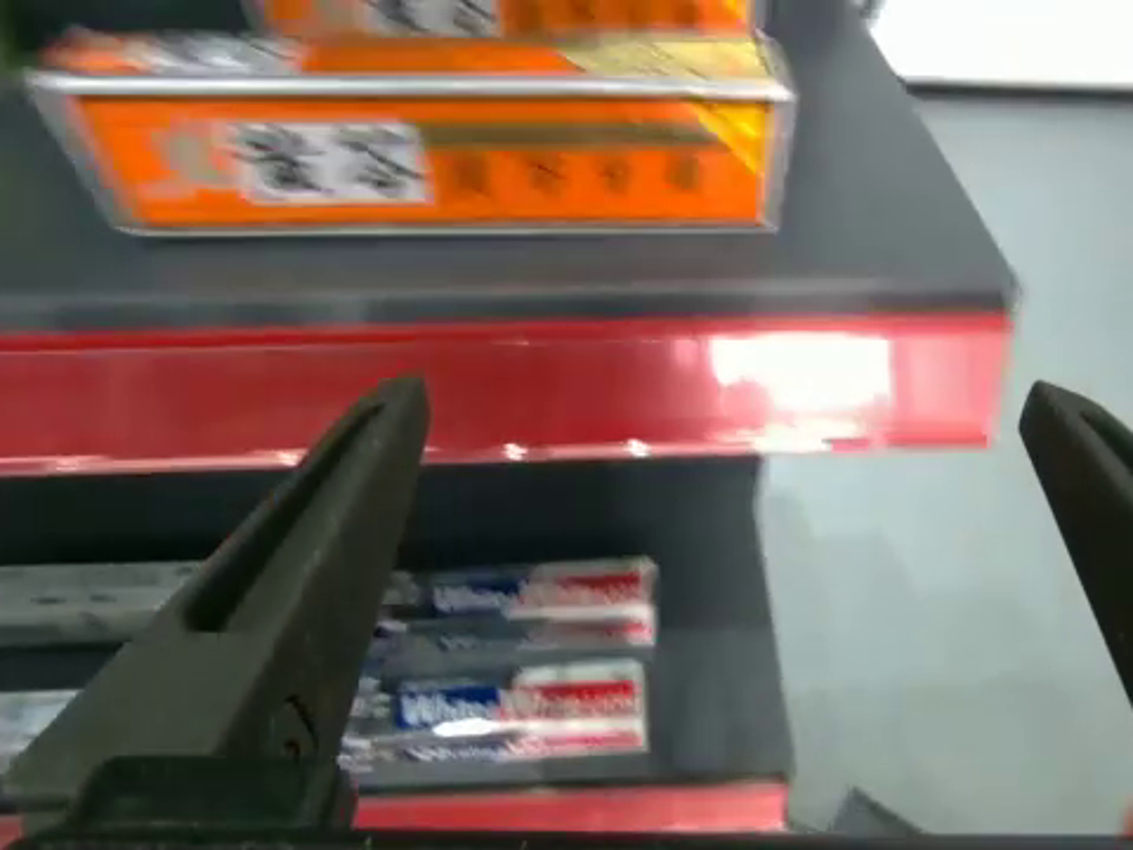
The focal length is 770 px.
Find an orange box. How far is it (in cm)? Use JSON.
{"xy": [237, 138], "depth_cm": 21.1}
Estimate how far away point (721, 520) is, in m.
0.65
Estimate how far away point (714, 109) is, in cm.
21.2
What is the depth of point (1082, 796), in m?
1.11
